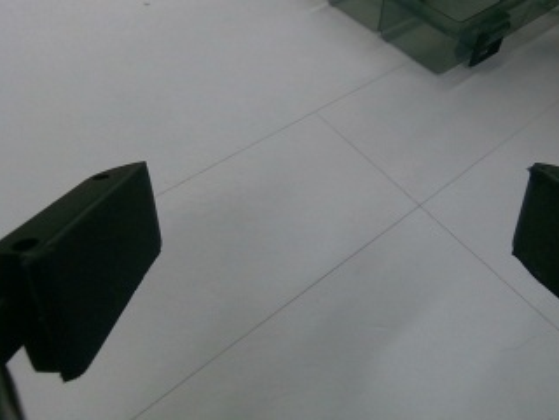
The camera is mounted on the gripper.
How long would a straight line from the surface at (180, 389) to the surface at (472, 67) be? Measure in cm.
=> ~27.4 centimeters
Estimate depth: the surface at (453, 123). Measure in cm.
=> ~23.5 centimeters
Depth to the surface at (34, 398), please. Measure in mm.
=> ~160 millimeters
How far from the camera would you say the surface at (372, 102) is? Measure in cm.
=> ~24.9 centimeters
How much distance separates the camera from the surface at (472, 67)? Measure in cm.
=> ~26.4 centimeters
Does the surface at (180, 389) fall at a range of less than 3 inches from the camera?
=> No
